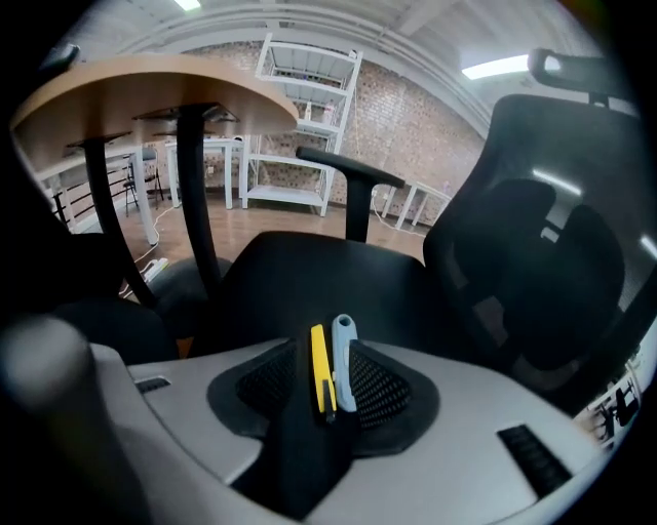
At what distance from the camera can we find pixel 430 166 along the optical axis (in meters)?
2.088

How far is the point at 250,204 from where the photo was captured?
180.3 centimetres

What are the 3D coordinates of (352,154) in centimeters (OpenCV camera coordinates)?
(37.8, -152.8, 195.5)

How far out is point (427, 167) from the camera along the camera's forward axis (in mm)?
2099

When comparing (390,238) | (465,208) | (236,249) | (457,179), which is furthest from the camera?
(457,179)

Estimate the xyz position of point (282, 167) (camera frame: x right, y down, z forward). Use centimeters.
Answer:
(-61.6, -131.5, 195.9)

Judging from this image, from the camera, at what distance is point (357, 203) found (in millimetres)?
328

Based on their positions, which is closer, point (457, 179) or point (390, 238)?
point (390, 238)

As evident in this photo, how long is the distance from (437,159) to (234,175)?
10.717ft

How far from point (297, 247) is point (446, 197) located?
2.566 meters

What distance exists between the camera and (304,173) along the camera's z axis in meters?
2.050

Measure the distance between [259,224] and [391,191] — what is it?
6.750 ft

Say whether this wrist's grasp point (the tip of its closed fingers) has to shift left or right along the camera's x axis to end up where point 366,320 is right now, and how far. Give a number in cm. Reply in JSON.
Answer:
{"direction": "right", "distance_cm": 6.5}

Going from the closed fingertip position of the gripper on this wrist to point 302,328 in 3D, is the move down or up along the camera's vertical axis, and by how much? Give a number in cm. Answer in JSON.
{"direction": "down", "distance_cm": 3.3}

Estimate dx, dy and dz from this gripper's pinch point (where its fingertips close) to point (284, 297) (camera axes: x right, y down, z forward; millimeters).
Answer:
(-51, 0, 103)

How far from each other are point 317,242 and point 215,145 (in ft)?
5.642

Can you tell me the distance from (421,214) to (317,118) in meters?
2.340

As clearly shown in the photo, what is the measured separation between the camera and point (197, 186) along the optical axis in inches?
12.34

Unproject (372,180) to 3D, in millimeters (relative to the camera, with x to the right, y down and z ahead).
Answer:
(97, -168, 300)

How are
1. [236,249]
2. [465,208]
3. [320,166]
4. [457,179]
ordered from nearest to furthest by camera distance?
1. [465,208]
2. [236,249]
3. [320,166]
4. [457,179]

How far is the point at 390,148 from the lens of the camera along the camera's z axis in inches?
75.60

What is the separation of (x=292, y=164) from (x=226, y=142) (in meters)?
0.982

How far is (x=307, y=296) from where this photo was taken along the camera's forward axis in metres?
0.219

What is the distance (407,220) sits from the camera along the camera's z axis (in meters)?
2.620

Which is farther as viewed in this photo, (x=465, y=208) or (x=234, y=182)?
(x=234, y=182)

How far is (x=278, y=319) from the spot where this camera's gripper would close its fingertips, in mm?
98
